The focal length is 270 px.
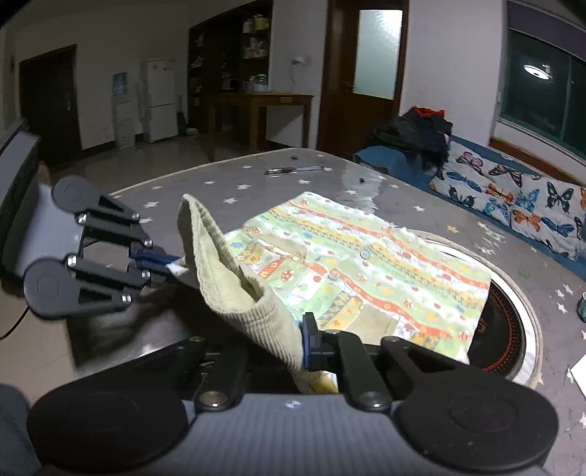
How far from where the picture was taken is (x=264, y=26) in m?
2.415

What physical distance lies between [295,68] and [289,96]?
52.0 cm

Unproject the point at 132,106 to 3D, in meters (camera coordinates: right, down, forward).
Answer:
(-2.700, -2.472, 3.439)

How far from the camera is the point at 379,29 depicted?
1798mm

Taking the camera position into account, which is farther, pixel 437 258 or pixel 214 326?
pixel 437 258

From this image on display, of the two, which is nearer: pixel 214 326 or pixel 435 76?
pixel 214 326

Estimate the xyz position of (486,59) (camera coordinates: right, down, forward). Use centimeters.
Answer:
(136.4, -138.6, 117.7)

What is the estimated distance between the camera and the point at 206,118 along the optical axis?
12.879 feet

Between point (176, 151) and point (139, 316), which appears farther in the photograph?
point (176, 151)

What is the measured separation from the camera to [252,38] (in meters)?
2.678

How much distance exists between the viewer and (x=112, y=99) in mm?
3225

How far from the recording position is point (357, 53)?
6.863 ft

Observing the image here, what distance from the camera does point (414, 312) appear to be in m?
0.259

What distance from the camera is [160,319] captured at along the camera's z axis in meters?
0.236

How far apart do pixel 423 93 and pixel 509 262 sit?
6.357ft

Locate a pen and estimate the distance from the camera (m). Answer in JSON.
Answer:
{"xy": [293, 169], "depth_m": 0.596}

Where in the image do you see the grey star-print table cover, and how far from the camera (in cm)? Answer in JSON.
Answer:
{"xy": [227, 182], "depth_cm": 51.6}

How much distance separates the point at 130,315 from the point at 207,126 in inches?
178.44

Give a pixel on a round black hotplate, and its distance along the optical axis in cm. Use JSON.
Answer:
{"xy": [505, 341], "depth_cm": 23.6}

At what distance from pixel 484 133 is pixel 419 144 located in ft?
2.309
